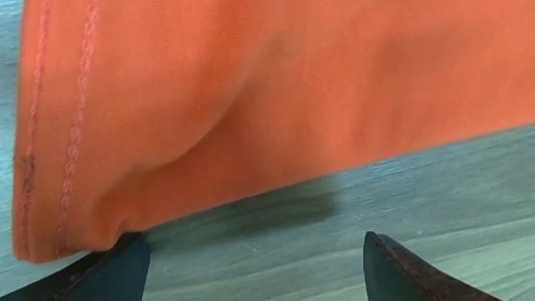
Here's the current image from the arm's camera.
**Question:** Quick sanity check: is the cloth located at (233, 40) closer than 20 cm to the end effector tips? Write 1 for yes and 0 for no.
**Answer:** 1

